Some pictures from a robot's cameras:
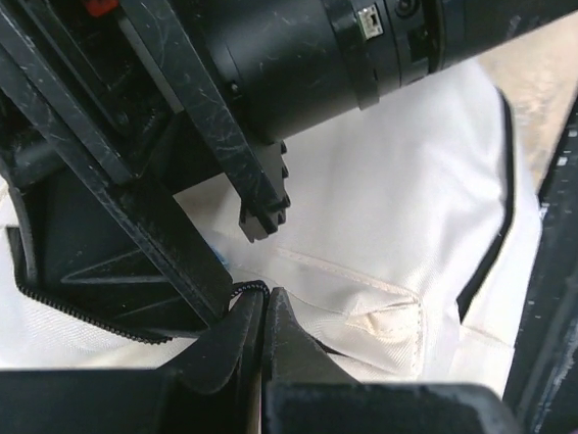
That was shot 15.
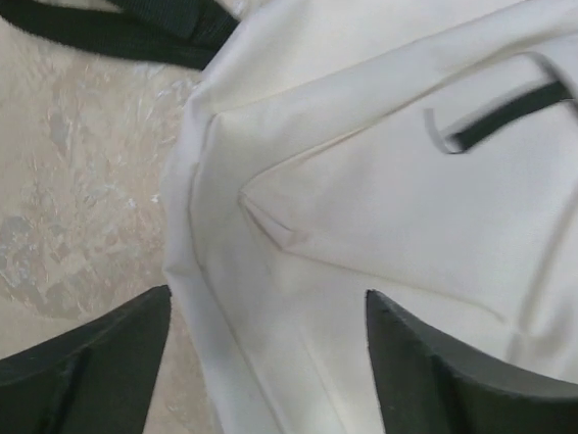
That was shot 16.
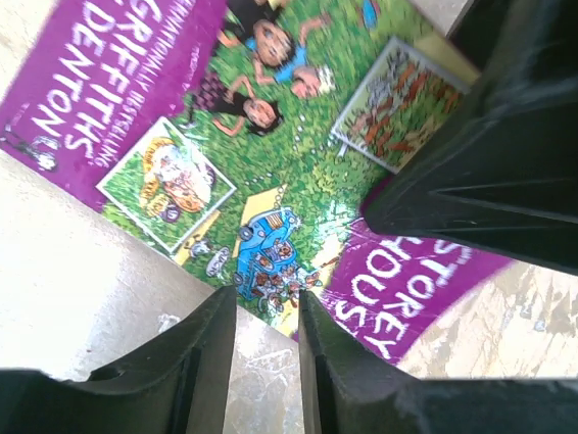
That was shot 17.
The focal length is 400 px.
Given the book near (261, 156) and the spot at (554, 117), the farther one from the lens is the book near (261, 156).
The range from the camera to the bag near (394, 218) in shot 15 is 23.8 cm.
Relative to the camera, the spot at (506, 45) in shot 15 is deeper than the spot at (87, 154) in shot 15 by 21.9 cm.
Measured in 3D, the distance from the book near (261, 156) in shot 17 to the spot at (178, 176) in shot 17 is 3.3 cm.
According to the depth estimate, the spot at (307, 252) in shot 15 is 23.4 cm from the camera.
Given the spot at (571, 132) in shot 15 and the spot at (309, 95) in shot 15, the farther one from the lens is the spot at (571, 132) in shot 15.
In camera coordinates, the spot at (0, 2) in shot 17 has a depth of 16.2 cm.
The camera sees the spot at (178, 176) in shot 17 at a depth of 15.5 cm.
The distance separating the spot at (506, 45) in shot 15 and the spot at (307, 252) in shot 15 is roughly 23.2 cm.
